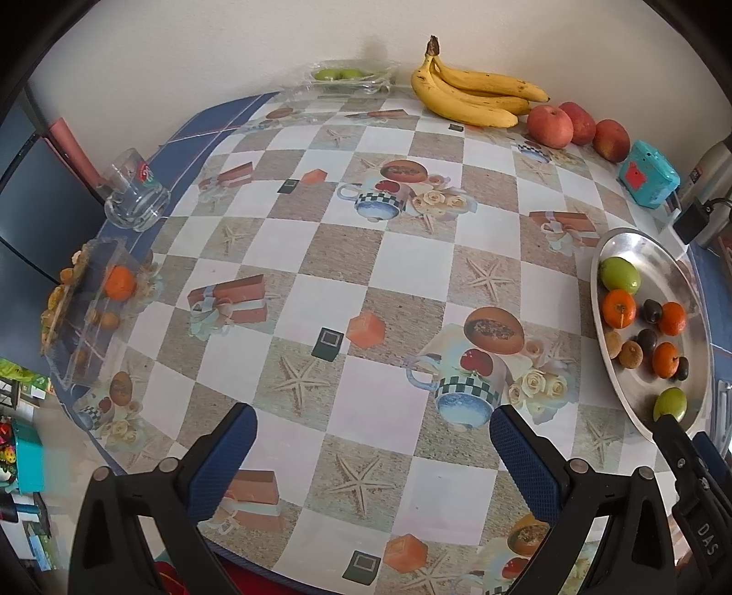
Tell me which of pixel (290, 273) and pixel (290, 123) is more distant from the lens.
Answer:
Pixel (290, 123) is deeper.
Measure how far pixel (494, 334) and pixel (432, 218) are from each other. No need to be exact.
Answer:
Roughly 125 mm in a straight line.
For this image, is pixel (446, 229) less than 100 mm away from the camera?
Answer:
No.
